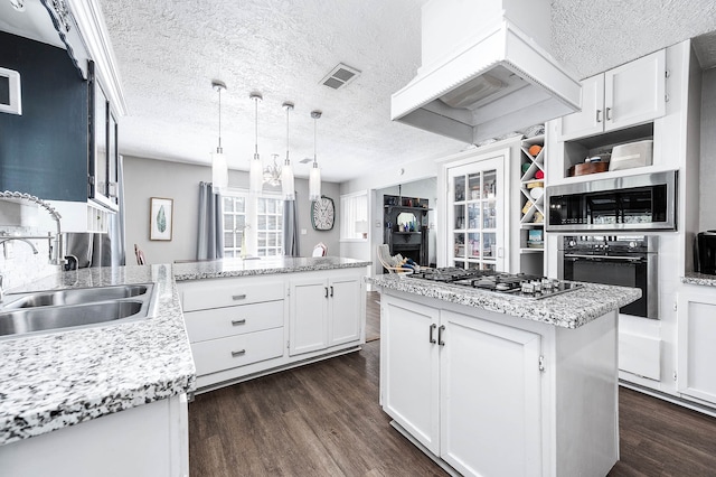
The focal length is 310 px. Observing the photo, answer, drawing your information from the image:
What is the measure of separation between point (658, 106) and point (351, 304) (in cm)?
278

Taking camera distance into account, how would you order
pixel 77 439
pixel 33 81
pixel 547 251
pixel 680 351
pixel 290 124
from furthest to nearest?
1. pixel 290 124
2. pixel 547 251
3. pixel 680 351
4. pixel 33 81
5. pixel 77 439

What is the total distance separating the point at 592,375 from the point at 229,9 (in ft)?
8.51

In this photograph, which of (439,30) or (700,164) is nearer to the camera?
(439,30)

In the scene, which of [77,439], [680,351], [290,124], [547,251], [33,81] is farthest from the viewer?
[290,124]

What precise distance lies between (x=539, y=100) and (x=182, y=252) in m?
5.71

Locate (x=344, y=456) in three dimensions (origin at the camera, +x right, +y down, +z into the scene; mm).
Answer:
(-73, 1139, 1613)

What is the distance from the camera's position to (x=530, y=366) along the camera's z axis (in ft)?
3.70

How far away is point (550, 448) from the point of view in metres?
1.09

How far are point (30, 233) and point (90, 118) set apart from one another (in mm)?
749

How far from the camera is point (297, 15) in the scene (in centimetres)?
182

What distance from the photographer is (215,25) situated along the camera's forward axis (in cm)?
190

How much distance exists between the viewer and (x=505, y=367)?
1.21m

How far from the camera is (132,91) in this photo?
277cm

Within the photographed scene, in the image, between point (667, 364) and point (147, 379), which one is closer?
point (147, 379)

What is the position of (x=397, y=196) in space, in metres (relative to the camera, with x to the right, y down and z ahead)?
(0.91, -0.96, 7.05)

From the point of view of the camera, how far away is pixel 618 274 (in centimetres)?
239

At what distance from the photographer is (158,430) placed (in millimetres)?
594

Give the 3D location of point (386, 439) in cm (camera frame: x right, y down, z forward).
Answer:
(16, 113, 174)

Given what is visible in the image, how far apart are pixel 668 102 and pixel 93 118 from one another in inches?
137

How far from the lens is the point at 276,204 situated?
6.48 metres

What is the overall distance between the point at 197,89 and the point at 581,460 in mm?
3521
